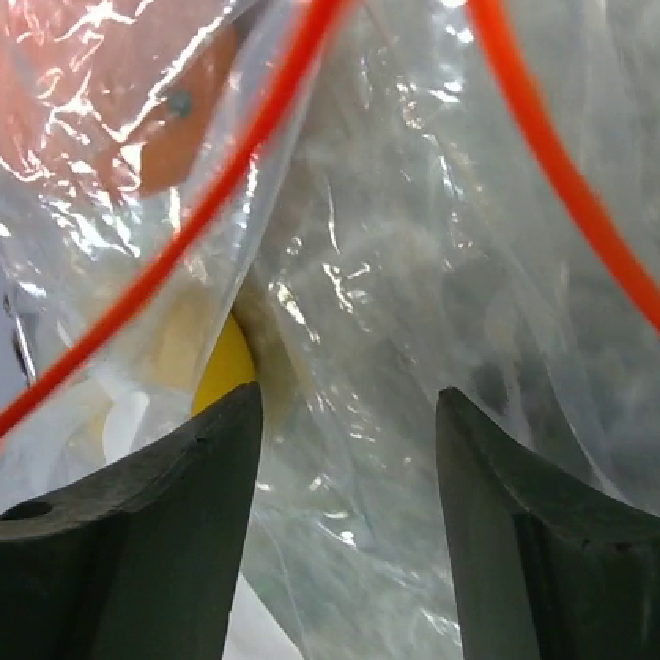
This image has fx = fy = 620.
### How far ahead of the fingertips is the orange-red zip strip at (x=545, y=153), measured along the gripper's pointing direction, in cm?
1.4 centimetres forward.

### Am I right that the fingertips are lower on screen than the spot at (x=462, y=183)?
Yes.

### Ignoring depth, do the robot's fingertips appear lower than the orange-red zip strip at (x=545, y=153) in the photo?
Yes.

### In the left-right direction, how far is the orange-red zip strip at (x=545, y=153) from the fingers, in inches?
For the orange-red zip strip at (x=545, y=153): 1.5 inches right.

